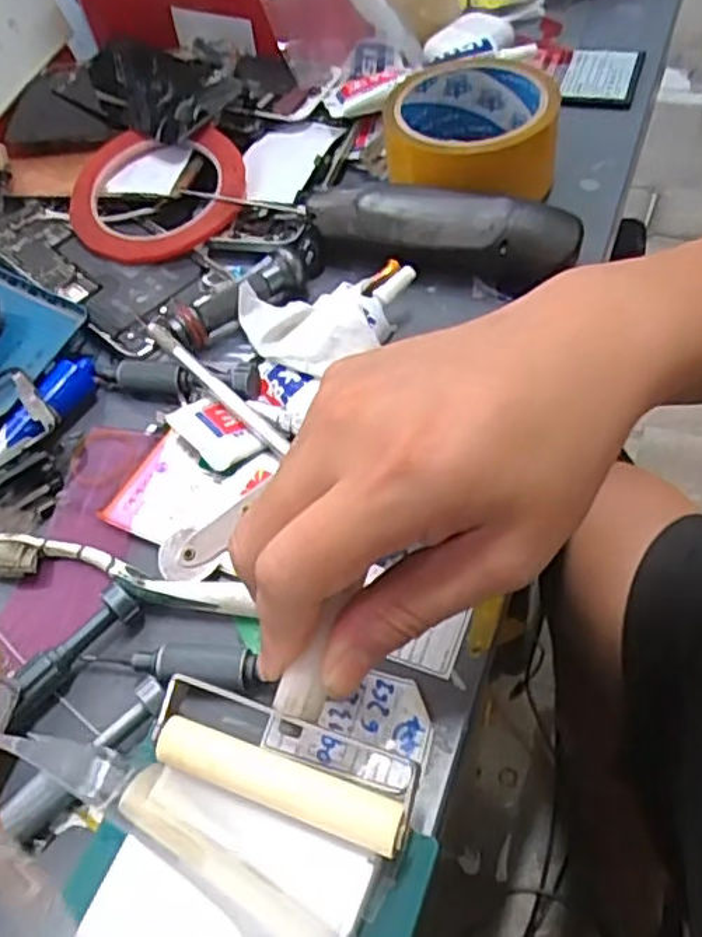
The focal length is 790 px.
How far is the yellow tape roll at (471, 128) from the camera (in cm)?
45.5
